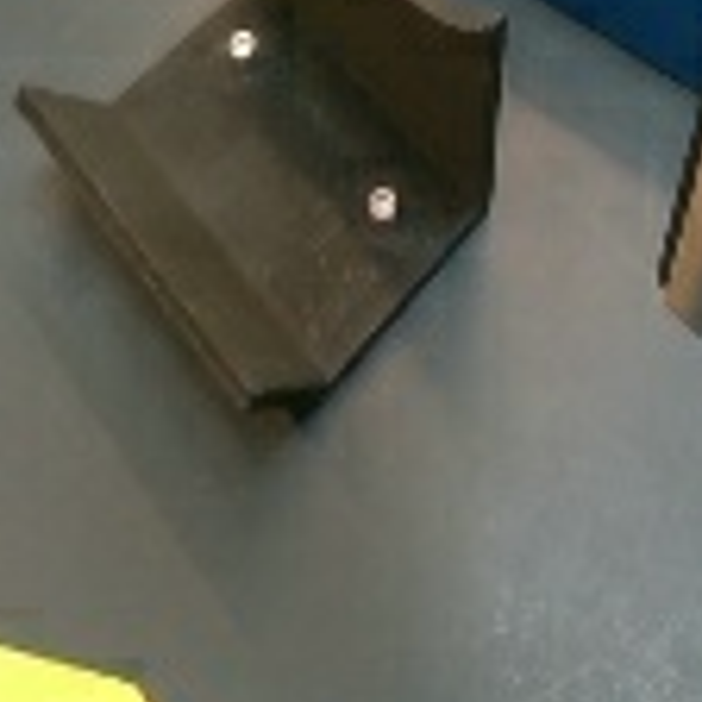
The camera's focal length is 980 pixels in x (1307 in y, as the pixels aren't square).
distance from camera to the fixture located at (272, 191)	34.2 cm.
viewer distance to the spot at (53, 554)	30.7 cm.
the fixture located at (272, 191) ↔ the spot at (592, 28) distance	13.4 cm.
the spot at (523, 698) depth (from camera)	28.3 cm.
